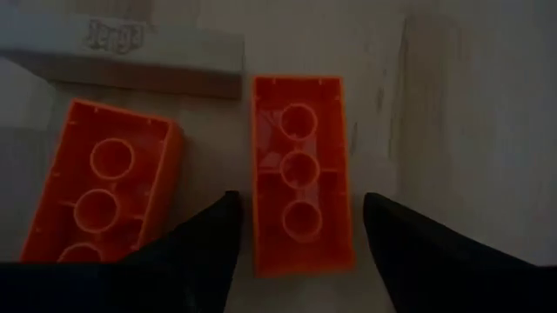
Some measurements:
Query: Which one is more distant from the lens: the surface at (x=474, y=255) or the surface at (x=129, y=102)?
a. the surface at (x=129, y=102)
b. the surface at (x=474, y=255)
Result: a
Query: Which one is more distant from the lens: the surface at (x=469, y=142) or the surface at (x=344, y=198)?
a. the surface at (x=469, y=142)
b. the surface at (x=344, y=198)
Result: a
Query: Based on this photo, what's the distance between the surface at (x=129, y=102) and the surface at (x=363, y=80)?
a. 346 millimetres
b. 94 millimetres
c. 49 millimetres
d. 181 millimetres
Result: b
